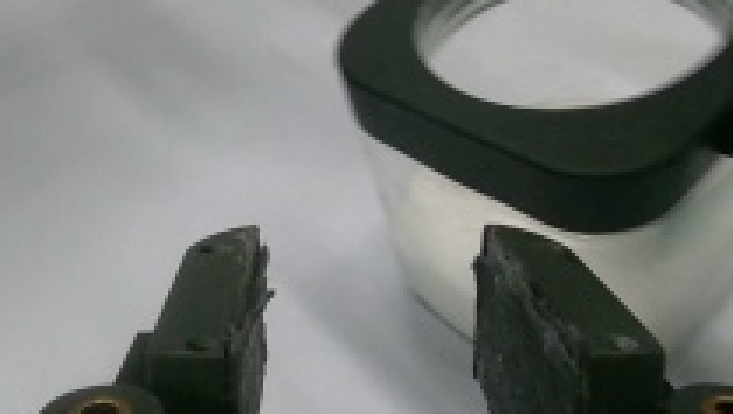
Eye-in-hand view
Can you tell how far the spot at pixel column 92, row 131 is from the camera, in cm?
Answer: 28.8 centimetres
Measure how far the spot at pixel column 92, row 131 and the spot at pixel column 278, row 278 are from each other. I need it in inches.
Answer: 4.5 inches
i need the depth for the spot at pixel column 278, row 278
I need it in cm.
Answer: 22.2 centimetres
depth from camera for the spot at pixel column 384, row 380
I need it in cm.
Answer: 19.3 centimetres
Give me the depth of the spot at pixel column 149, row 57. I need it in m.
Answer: 0.314 metres
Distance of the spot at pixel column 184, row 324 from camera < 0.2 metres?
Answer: yes
